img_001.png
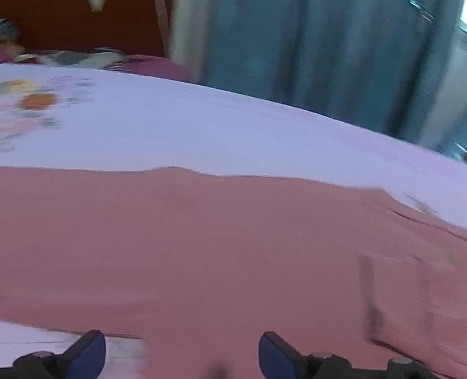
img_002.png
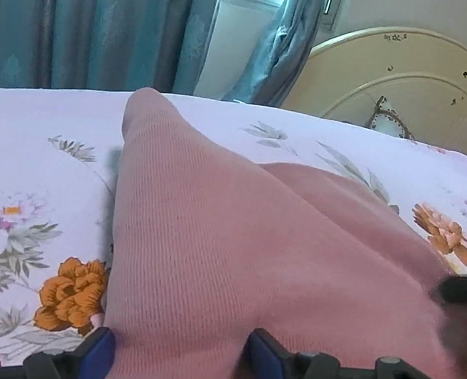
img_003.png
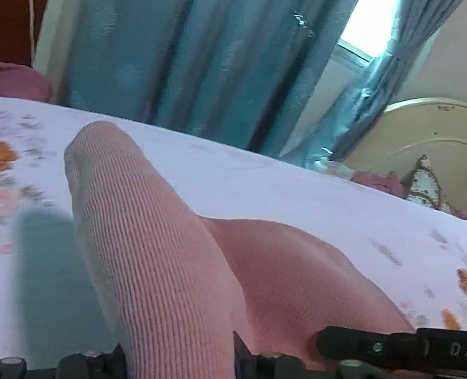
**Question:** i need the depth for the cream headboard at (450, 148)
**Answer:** roughly 172.4 centimeters

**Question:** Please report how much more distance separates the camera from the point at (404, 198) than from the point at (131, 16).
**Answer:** roughly 57.2 centimeters

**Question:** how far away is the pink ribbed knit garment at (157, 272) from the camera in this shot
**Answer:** roughly 12.4 centimeters

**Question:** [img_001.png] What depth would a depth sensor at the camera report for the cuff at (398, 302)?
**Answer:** roughly 25.1 centimeters

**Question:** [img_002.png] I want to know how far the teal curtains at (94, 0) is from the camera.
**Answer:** roughly 104.7 centimeters

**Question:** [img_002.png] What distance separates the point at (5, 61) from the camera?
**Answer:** roughly 103.0 centimeters

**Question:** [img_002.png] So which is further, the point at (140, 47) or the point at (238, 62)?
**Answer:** the point at (238, 62)

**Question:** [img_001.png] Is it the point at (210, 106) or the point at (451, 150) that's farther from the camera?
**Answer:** the point at (451, 150)

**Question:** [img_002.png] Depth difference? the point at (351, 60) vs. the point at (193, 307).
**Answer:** roughly 123.9 centimeters

